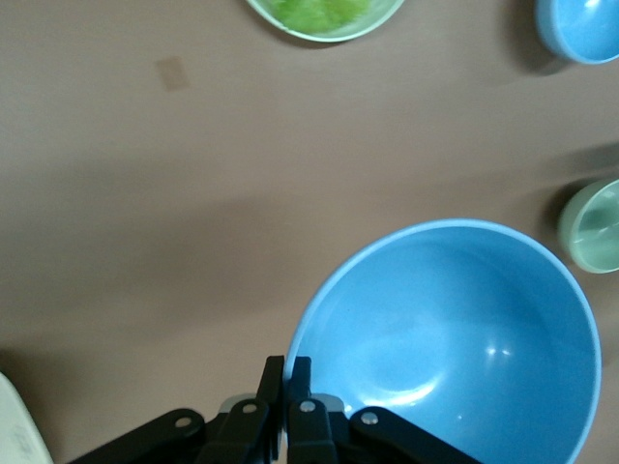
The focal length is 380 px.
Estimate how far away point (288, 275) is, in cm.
47.9
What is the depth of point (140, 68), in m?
0.367
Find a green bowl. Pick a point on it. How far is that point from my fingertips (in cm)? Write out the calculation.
Where the fingertips would meet: pixel (289, 377), depth ≈ 16.4 cm
Green bowl: pixel (595, 227), depth ≈ 52.6 cm
Forward = object depth - fingertip depth = 52.6 - 16.4 = 36.2 cm
Right of the fingertips ≈ 41.1 cm
Down from the fingertips ≈ -7.4 cm
Distance = √(forward² + right² + down²) = √(36.2² + 41.1² + (-7.4)²) = 55.3 cm
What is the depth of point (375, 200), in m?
0.468
